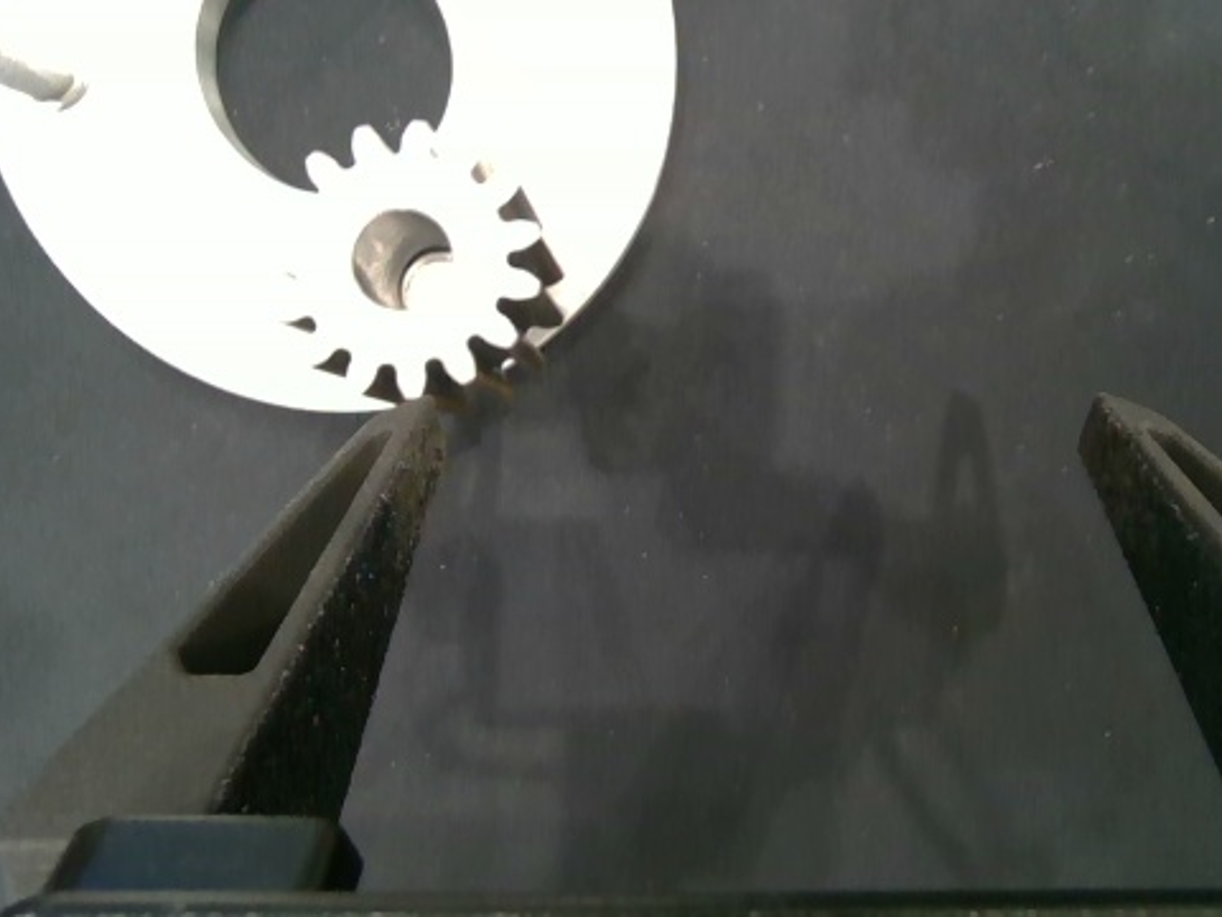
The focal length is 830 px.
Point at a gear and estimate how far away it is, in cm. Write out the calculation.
Location: (428, 271)
Edges: (304, 267), (548, 255)
Apparent size = sqrt((548 - 304)**2 + (267 - 255)**2) = 244 px
Actual size ~ 4.0 cm
Depth = focal length * actual size / apparent size = 830 * 4.0 / 244 = 13.6 cm
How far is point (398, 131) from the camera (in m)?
0.170
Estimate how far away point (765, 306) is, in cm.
17.7
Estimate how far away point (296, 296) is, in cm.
13.7
